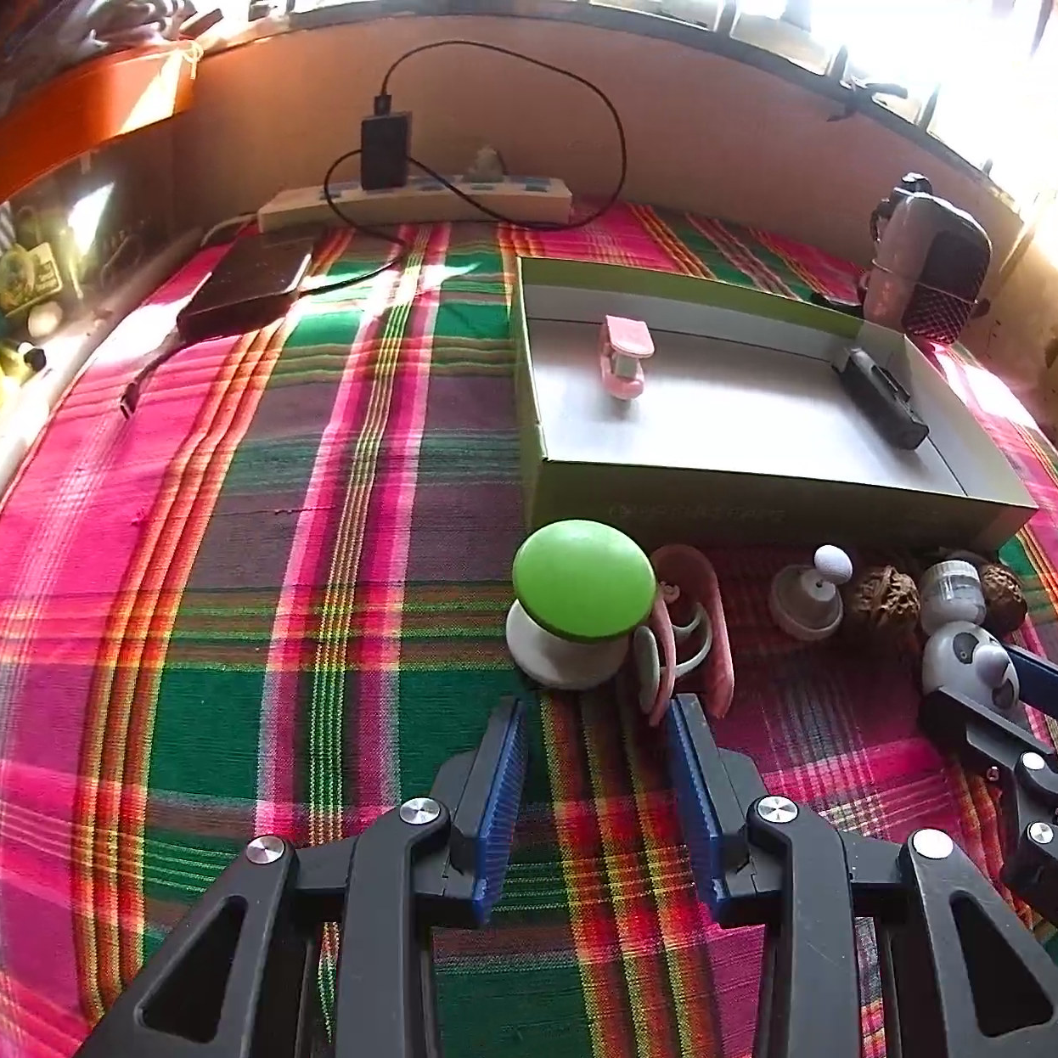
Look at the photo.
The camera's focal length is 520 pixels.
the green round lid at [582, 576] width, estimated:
33 millimetres
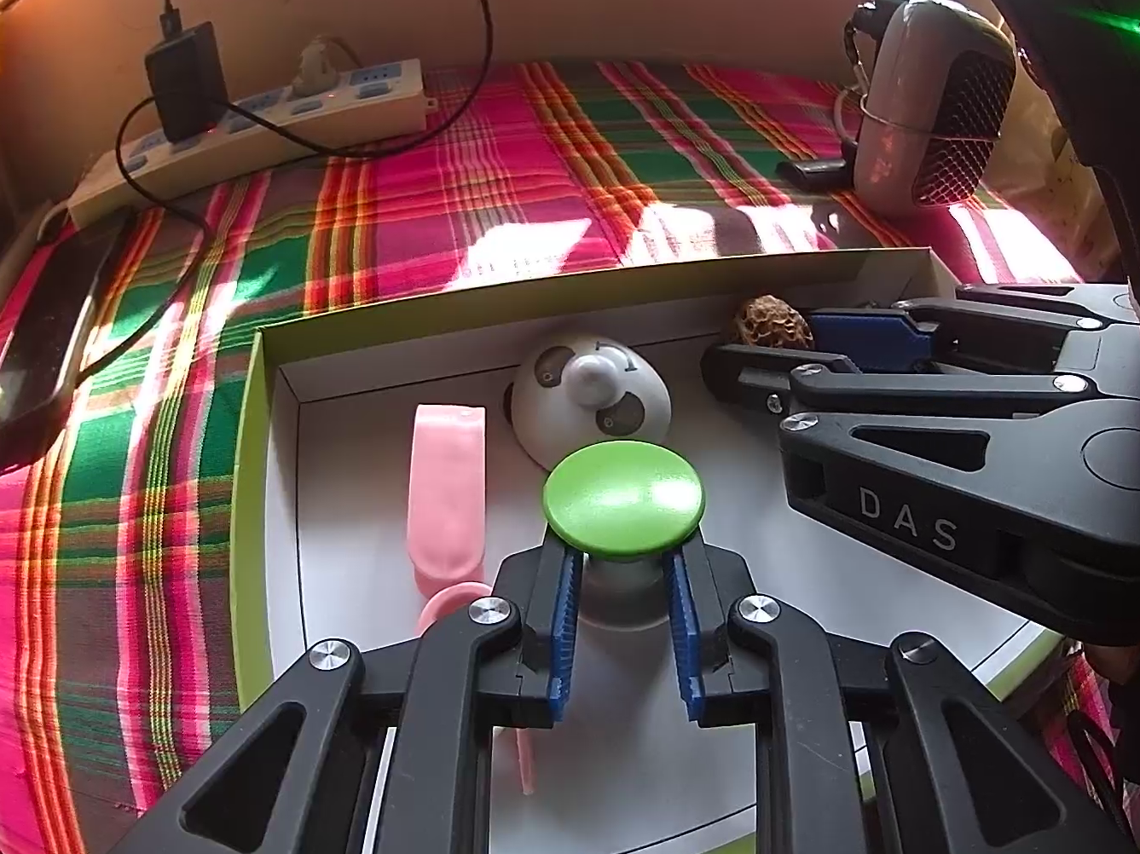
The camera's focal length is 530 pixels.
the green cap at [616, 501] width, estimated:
33 millimetres
